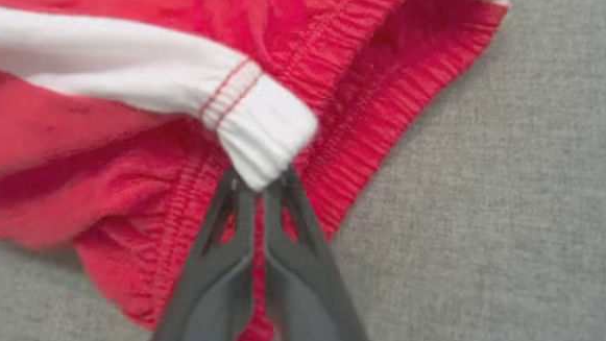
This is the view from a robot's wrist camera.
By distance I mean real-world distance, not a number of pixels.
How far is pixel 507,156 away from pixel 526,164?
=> Roughly 0.2 in
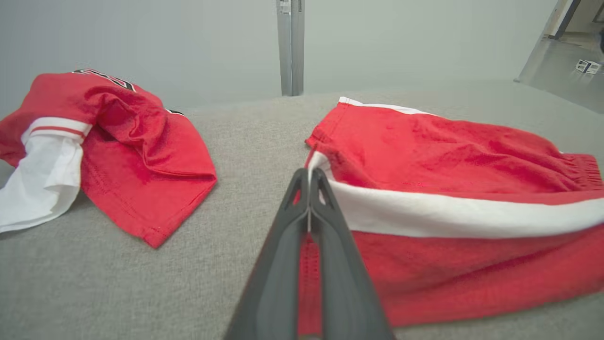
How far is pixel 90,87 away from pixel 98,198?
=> Roughly 4.1 in
